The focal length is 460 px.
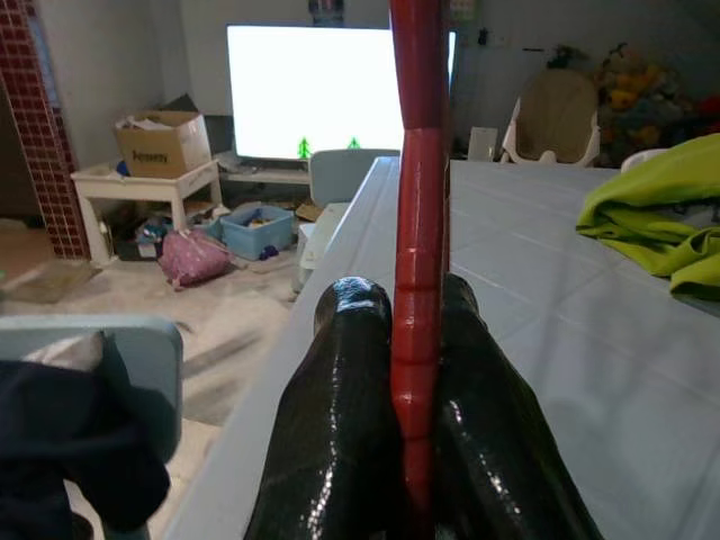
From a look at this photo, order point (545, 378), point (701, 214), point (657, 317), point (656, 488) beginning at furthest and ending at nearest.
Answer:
point (701, 214)
point (657, 317)
point (545, 378)
point (656, 488)

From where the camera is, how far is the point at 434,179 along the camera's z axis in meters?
0.063

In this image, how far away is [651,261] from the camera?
0.362 meters

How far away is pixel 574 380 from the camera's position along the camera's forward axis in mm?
228

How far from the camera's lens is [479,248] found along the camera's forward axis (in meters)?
0.385

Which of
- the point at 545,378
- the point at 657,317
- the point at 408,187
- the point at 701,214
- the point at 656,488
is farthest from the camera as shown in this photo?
the point at 701,214

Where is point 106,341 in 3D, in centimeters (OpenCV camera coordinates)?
(-24.7, 7.1, 43.7)

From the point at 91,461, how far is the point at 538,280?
0.377m

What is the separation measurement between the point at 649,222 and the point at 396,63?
42.3 cm

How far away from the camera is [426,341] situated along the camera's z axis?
2.37 inches

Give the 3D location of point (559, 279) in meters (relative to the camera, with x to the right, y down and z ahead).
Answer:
(0.144, 0.008, 0.333)

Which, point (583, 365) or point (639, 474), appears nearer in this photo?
point (639, 474)

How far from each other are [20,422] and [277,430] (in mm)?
388

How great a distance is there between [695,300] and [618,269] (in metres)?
0.055

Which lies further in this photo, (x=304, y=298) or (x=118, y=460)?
(x=118, y=460)

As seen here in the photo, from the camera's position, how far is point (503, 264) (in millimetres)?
354

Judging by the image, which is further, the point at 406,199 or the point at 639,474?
the point at 639,474

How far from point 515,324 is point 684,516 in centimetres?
12.8

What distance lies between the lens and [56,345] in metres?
0.414

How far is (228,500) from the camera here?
155 millimetres

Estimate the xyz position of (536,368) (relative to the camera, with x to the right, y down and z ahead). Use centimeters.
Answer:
(9.0, 5.2, 23.6)

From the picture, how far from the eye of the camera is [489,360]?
0.064 meters

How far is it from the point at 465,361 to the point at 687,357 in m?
0.252
